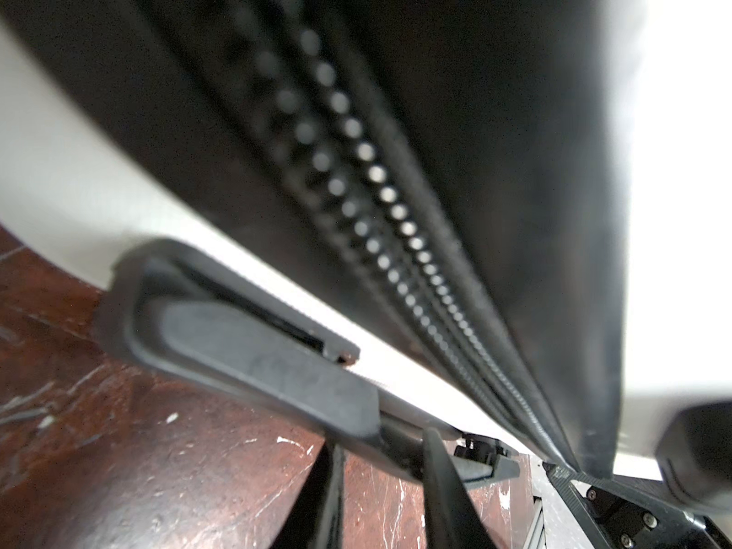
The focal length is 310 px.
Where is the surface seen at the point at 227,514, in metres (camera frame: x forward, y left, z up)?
(0.120, 0.052, -0.084)

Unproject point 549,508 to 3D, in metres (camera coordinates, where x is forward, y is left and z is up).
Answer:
(0.624, -0.384, -0.457)

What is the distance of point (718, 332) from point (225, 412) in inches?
5.60

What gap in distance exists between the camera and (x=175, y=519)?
0.106 meters

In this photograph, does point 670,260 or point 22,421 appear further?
point 22,421

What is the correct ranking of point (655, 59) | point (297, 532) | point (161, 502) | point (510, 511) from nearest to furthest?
point (655, 59)
point (297, 532)
point (161, 502)
point (510, 511)

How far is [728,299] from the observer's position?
0.142 ft

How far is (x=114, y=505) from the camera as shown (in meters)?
0.095

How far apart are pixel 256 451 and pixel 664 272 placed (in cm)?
14.4

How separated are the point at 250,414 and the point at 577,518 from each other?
0.769 ft

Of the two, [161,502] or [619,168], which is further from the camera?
[161,502]

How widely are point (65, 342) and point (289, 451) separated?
93 millimetres

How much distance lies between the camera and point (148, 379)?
10.5cm

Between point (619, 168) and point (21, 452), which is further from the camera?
point (21, 452)

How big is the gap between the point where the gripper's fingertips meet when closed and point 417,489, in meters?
0.174

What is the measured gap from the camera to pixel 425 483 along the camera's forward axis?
0.079 metres

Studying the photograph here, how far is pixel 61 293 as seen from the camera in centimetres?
9.1

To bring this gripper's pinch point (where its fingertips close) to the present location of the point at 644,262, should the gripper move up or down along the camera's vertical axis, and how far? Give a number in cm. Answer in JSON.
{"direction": "up", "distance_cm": 5.2}

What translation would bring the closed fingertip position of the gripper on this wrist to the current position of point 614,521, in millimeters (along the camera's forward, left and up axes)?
(113, -170, -112)

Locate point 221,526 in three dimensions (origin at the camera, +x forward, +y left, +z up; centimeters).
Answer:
(11.7, 5.3, -8.7)

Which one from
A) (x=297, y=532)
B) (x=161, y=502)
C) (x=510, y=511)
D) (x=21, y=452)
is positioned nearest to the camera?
(x=297, y=532)

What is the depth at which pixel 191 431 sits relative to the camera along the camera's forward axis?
0.113m

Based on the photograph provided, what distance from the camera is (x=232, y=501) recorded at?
0.399 feet

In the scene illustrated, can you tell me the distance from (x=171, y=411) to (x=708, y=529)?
0.314 metres

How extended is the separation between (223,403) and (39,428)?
0.049 m

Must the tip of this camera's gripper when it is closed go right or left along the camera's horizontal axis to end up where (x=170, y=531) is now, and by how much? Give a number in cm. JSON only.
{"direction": "left", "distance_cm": 6.8}

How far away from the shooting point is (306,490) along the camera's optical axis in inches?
2.79
